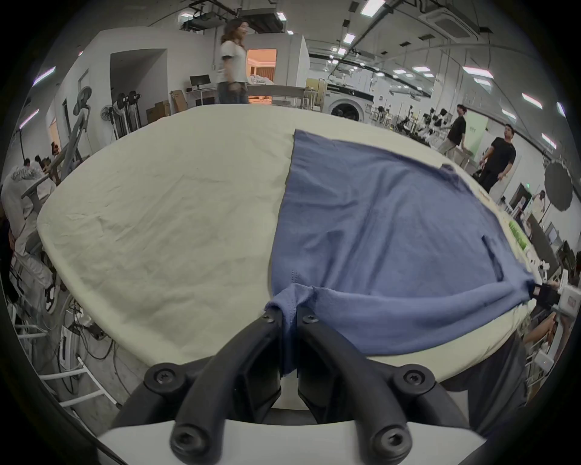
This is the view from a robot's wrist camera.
Input: Find how much deeper the point at (x=308, y=236) is than the point at (x=234, y=281) in this image. I need it in centimeters. Tell me briefly.
Output: Looks like 4.0 cm.
Input: Along the viewing direction, how far away is the point at (x=233, y=230), in centimeters? Tell me briefly.
Output: The depth is 15.3 cm.
Input: So how far away from us is the point at (x=340, y=220) in this picture, in centimeters? Tell me briefly.
Output: Around 18.5 cm.
Input: does the camera sit more than 150 cm from the point at (x=388, y=137)
Return a boolean.
Output: False
Input: Estimate the distance between the camera and the point at (x=353, y=209). I need it in centimeters. Tell me briefly.
Output: I'd estimate 20.0 cm.
Input: What's the distance to the point at (x=326, y=93) from the camera position, in centimeters? Tell me briefly.
Output: That's 154.4 cm.
